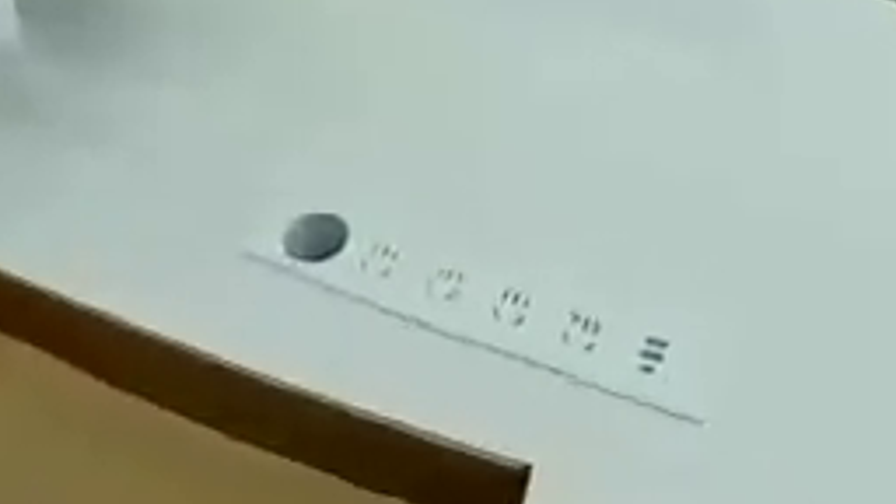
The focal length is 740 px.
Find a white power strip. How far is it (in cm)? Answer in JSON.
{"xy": [575, 334], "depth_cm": 40.1}
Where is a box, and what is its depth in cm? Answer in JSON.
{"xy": [54, 456], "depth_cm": 27.7}
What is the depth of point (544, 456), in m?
0.350
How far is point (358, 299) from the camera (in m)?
0.420
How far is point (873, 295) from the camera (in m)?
0.411
